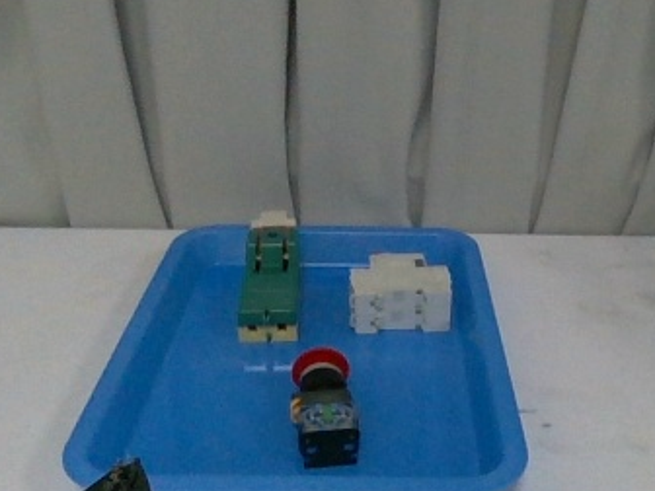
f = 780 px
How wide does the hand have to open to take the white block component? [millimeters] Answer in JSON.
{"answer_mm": 78}
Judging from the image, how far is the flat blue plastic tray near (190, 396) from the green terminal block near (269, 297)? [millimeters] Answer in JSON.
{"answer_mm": 100}
